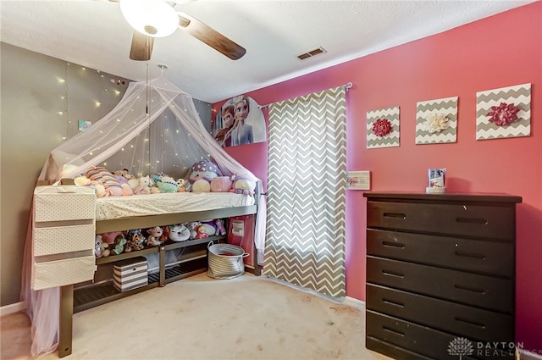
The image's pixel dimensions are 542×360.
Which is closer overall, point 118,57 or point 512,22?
point 512,22

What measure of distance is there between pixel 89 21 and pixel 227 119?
1972 mm

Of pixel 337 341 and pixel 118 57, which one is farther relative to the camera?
pixel 118 57

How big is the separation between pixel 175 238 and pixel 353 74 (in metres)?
2.76

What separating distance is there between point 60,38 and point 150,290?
261 centimetres

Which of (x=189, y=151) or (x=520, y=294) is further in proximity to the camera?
(x=189, y=151)

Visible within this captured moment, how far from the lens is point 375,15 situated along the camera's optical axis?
1.85m

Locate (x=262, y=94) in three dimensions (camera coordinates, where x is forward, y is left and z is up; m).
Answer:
(3.32, 0.11, 1.16)

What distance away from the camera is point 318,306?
2.43m

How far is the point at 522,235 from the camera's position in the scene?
1.72 meters

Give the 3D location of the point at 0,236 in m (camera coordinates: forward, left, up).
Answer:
(2.26, 2.49, -0.52)

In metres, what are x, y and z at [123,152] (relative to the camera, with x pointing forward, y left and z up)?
(2.98, 1.80, 0.34)

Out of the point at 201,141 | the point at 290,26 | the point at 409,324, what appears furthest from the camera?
the point at 201,141

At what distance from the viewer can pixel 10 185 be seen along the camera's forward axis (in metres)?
2.30

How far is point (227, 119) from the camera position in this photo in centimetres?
371

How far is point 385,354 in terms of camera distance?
1.75 metres

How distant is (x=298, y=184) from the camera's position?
9.35 ft

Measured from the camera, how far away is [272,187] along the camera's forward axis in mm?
3109

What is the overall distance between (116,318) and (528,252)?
329 cm

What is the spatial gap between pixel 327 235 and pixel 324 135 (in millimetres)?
1080

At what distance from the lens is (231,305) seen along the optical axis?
2.43 m

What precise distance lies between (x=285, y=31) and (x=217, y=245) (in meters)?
2.70

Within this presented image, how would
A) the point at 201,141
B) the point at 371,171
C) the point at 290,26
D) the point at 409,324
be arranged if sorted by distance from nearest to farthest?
the point at 409,324 < the point at 290,26 < the point at 371,171 < the point at 201,141
